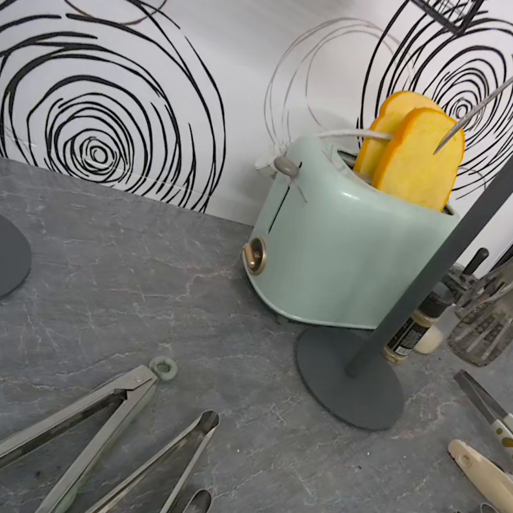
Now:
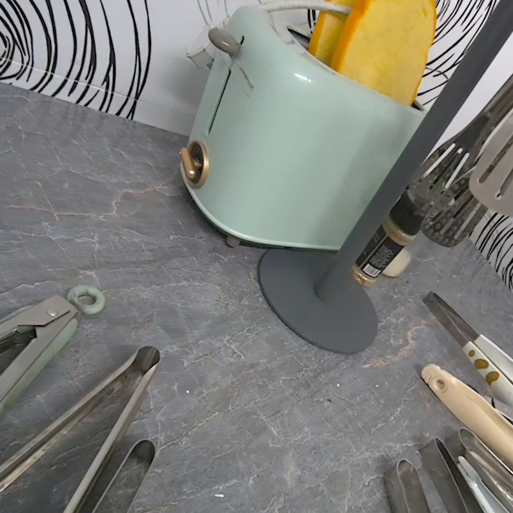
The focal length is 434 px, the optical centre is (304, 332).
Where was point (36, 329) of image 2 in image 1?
[126, 392]
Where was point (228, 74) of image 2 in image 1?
[287, 189]
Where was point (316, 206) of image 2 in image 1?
[356, 294]
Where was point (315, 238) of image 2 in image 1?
[354, 319]
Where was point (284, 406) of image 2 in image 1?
[319, 469]
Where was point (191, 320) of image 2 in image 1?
[244, 388]
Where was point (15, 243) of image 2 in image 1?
[112, 320]
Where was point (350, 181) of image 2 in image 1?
[386, 273]
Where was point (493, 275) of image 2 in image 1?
out of view
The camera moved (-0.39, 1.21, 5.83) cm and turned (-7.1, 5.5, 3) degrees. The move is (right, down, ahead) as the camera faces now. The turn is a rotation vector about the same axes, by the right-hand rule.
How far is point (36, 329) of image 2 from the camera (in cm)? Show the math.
Match in image 1: (126, 392)
Lens distortion: small
Without the rotation = (126, 392) rotated by (7.1, -5.5, -3) degrees = (80, 350)
Parallax in x = 80 - 36 = 44 px
Pixels from centre = 80 - 304 = -224 px
Depth = (focal length * move right - pixels from centre * move ahead) / parallax = (434 * (-0.39) - (-224) * 5.83) / 44 = (-169.26 - (-1305.92)) / 44 = 1136.66 / 44 = 25.8 cm
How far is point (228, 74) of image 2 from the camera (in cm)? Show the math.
Match in image 1: (287, 189)
Lens distortion: small, but non-square pixels can throw off triangulation
Depth ~ 35.4 cm
